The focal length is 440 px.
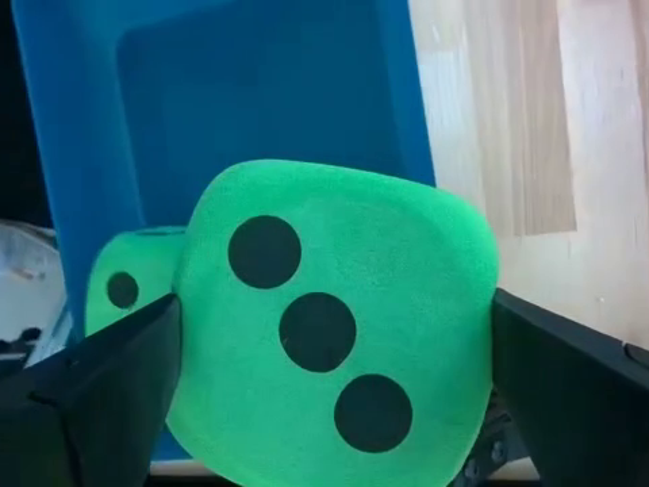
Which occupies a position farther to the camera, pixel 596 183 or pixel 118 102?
pixel 118 102

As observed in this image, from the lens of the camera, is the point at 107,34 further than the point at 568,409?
Yes

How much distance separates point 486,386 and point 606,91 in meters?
0.20

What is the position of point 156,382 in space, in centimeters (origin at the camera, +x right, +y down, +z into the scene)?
(-3.3, 2.7, 8.6)

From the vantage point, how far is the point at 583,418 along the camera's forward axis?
0.248 ft

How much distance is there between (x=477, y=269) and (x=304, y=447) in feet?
0.18

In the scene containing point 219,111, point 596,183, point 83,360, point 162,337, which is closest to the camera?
point 83,360

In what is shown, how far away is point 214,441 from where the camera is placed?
100mm

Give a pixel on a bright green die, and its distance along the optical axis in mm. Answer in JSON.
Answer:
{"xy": [337, 338], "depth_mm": 98}

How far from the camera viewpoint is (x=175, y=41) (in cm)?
26.4

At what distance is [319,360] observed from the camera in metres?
0.10

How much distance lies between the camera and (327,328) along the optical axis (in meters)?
0.10

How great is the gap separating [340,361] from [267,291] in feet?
0.07

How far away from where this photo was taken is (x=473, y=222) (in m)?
0.10

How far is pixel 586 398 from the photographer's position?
7.5 cm

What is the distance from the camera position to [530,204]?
0.786 feet

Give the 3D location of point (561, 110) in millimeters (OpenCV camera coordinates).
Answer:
(122, -69, 232)

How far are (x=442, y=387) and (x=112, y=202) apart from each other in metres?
0.24
